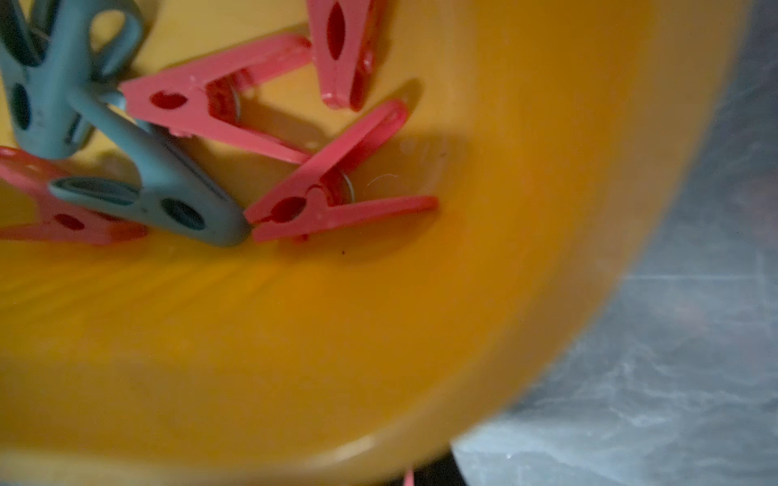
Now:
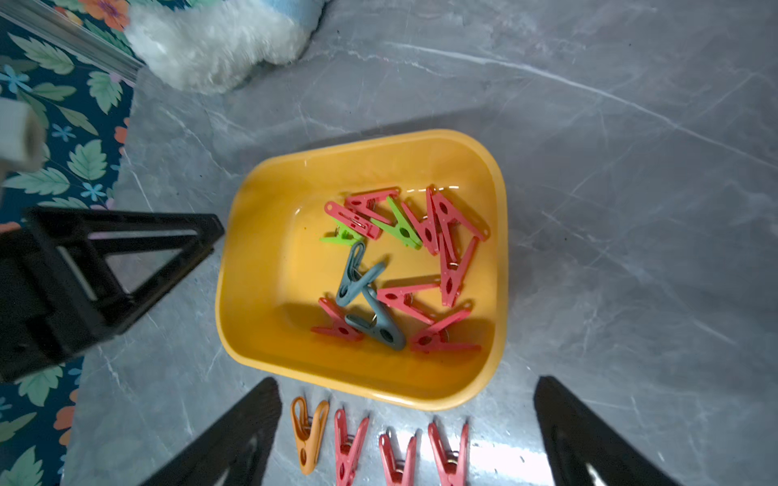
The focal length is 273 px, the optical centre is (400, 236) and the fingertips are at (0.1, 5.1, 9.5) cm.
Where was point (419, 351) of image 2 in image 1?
[283, 239]
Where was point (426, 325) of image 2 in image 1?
[289, 167]
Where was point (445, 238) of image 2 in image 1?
out of view
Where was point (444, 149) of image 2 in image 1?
out of view
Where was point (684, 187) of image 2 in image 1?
out of view
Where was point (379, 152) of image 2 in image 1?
out of view
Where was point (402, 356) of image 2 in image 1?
[244, 258]
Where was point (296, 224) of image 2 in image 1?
out of view
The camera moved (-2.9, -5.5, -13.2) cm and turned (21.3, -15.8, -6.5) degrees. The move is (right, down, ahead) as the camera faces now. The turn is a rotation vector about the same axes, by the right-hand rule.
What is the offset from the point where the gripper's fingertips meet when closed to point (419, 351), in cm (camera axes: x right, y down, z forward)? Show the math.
In image 1: (283, 239)
Lens distortion: small
Corrected for the turn = (283, 239) rotated by (-21.3, 15.8, 6.5) degrees = (355, 332)
Disparity in x = 355 - 419 = -64 px
Pixels from centre = 355 - 400 = -45 px
Depth = (focal length * move right - pixels from centre * move ahead) / disparity = (273 * (-2.9) - (-45) * (-13.2)) / (-64) = (-791.7 - 594) / (-64) = -1385.7 / (-64) = 21.7 cm
Right of the camera ≈ 1.5 cm
Down from the camera ≈ 8.5 cm
From the fingertips = (right, down, depth) - fingertips = (1.5, 8.5, 21.7) - (0.1, 5.1, 9.5) = (1.4, 3.4, 12.2) cm
Between the fingers? no
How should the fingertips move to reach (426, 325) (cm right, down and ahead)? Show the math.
In image 1: (289, 167)
Lens distortion: small, but non-square pixels can throw off triangulation
Depth ≈ 22.4 cm
Right of the camera ≈ 2.2 cm
Down from the camera ≈ 6.8 cm
From the fingertips = (right, down, depth) - fingertips = (2.2, 6.8, 22.4) - (0.1, 5.1, 9.5) = (2.1, 1.7, 12.9) cm
Between the fingers? no
